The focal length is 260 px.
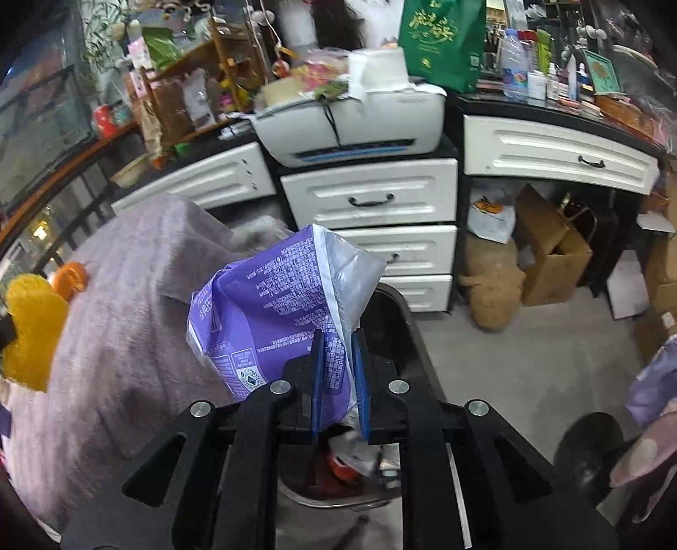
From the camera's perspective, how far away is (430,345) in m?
0.829

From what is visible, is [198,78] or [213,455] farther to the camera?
[198,78]

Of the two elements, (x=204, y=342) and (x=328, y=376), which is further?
(x=204, y=342)

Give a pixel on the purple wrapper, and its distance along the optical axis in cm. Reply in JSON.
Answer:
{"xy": [271, 313], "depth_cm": 13.1}

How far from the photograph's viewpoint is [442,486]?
39 mm

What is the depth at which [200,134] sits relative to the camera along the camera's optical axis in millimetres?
717

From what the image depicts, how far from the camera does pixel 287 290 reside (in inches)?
4.67

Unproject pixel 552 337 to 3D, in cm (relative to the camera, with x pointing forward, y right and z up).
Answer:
(70.4, 78.8, -23.4)

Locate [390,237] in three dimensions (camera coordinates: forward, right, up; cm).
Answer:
(67.1, 13.2, 9.6)

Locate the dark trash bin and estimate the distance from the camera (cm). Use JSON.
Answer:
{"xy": [406, 322], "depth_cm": 32.4}

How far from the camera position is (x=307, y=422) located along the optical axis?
0.064 metres

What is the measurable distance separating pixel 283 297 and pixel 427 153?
0.533 m

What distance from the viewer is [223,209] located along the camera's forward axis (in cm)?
72.8

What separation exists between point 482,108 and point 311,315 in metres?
0.556

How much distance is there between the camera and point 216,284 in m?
0.144

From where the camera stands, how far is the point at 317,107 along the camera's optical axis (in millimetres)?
425

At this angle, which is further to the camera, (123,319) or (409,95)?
(409,95)

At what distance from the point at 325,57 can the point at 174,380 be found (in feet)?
2.455
